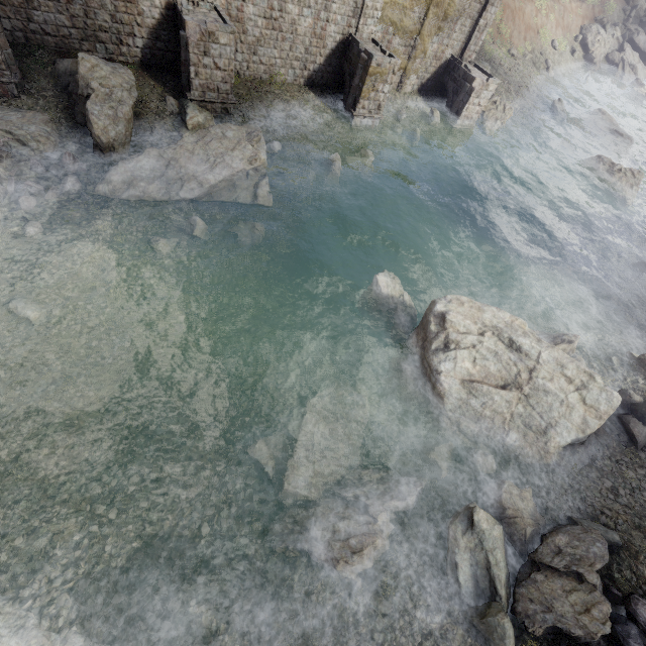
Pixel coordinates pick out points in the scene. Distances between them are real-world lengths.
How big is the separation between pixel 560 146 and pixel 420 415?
3010cm

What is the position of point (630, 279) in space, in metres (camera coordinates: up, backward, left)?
(2.57, -18.89, -17.98)

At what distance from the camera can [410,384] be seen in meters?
11.7

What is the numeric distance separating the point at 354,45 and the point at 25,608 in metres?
27.1

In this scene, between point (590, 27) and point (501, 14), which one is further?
point (590, 27)

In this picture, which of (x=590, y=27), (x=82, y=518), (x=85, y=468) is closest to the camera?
(x=82, y=518)

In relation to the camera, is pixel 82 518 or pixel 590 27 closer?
pixel 82 518

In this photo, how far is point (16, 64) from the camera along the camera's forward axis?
536 inches

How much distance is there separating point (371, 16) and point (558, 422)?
2371 centimetres

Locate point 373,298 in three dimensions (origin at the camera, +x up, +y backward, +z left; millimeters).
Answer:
(1044, -13633, -2151)

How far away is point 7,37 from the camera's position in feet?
45.4

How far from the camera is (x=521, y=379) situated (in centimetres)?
1069

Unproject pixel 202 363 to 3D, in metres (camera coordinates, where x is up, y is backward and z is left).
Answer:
(-1.44, -11.36, 4.24)

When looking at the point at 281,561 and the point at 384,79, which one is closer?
the point at 281,561

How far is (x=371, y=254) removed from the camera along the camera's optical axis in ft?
53.9

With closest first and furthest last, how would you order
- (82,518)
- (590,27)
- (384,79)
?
(82,518) < (384,79) < (590,27)

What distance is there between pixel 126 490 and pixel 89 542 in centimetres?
127

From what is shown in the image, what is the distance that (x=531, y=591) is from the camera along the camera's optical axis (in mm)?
7969

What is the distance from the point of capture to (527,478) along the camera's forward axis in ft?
34.5

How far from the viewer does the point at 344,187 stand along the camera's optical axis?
60.1 ft

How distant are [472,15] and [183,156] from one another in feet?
74.6

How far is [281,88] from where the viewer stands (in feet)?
65.1

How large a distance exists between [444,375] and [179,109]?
58.7 ft
